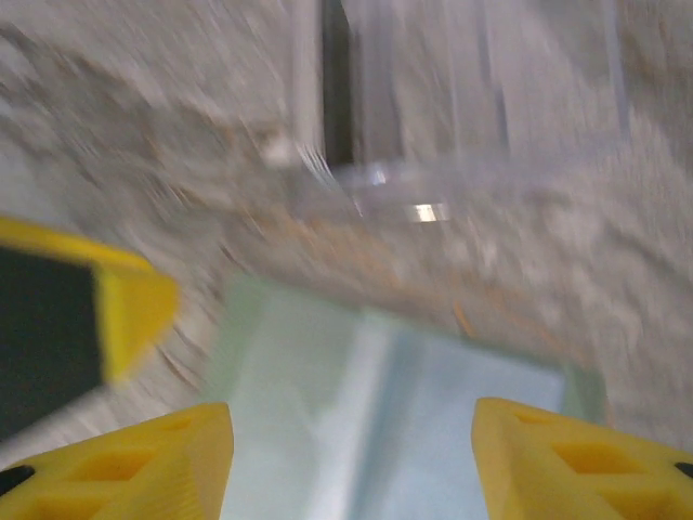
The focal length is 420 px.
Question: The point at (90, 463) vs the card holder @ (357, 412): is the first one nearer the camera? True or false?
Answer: true

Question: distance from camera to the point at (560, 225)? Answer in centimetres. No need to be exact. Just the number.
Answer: 18

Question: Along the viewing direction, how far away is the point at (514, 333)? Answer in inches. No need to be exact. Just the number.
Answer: 7

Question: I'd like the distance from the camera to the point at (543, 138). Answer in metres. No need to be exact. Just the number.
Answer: 0.19

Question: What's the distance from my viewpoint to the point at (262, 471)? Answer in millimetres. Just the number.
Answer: 181

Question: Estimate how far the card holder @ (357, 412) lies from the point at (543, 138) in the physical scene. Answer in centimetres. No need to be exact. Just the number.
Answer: 15

